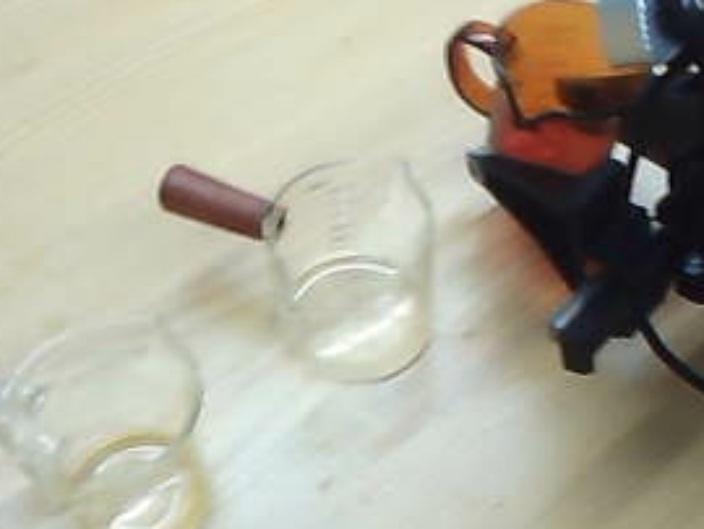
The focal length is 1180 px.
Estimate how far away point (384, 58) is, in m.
0.552
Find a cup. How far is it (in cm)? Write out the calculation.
Location: (97, 410)
Edge pixels: (42, 501), (197, 377)
Apparent span = √((197 - 42)² + (501 - 377)²) = 198 px
Actual span ≈ 6.8 cm
Distance = focal length · actual span / apparent span = 1180 · 6.8 / 198 = 40.5 cm
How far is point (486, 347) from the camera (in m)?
0.450
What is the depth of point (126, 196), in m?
0.494
